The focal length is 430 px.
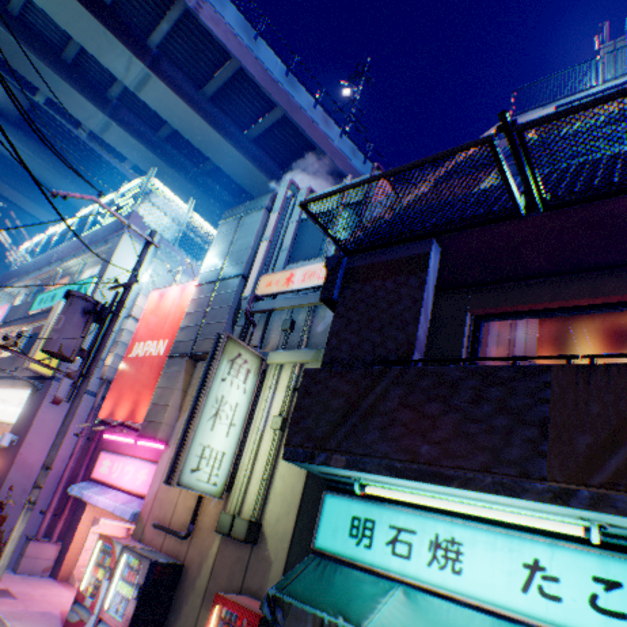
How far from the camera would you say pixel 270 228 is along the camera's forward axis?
13.0 metres

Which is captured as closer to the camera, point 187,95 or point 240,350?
point 240,350

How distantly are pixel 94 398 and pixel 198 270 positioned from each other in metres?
7.39

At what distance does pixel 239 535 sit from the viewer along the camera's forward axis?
809cm

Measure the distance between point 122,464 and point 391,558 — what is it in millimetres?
10631

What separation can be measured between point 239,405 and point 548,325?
6.22m

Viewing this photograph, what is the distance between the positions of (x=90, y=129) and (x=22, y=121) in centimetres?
764

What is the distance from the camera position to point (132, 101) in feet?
90.4

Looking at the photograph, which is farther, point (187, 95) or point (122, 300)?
point (187, 95)

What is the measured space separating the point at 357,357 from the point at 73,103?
2925cm

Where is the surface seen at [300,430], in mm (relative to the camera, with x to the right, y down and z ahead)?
(-181, 1478, 5309)

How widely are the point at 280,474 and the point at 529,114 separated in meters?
13.3

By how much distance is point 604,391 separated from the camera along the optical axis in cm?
377

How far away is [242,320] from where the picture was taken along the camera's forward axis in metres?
11.9

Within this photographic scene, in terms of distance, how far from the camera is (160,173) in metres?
30.4

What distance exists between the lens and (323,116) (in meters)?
28.3

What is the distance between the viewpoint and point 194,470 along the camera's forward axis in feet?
27.6

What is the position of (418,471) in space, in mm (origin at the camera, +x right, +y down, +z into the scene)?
(1015, 1571, 4267)

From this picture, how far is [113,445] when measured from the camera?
13.8 m

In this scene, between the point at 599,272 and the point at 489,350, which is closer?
the point at 599,272

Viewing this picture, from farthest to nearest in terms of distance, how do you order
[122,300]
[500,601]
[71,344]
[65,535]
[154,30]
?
[154,30] → [65,535] → [122,300] → [71,344] → [500,601]

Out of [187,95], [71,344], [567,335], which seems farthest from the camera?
[187,95]

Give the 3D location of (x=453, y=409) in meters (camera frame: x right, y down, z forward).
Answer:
(1.37, 0.97, 4.38)
